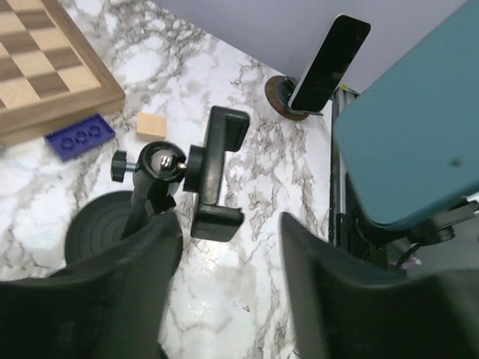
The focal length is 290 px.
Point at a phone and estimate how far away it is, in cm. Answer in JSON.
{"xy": [348, 33], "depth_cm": 38.8}
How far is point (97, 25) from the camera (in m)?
0.41
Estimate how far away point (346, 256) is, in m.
0.09
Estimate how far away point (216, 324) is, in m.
0.30
